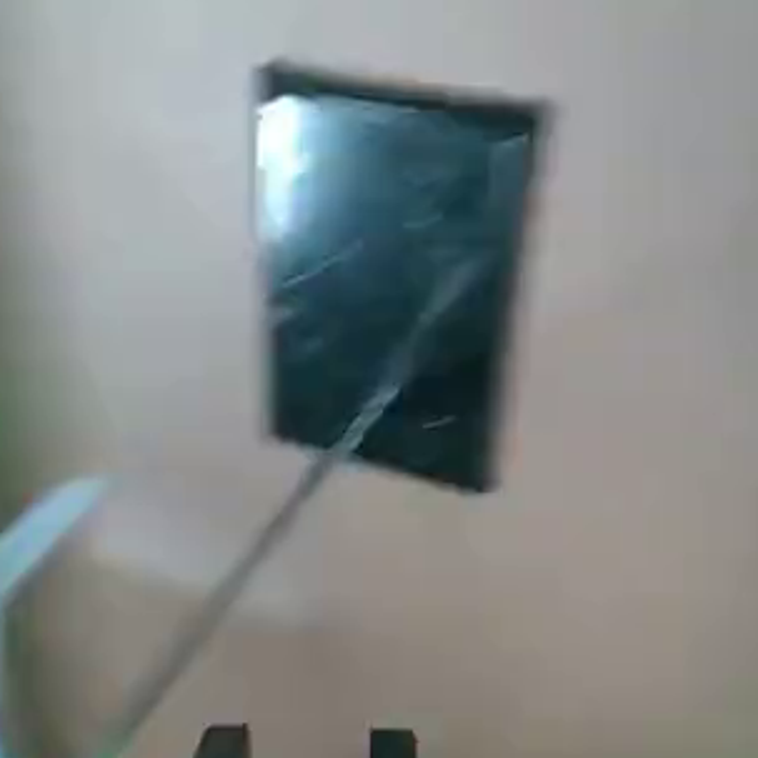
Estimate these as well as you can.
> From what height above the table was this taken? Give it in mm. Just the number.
411
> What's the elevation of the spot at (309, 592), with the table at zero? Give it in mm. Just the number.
0
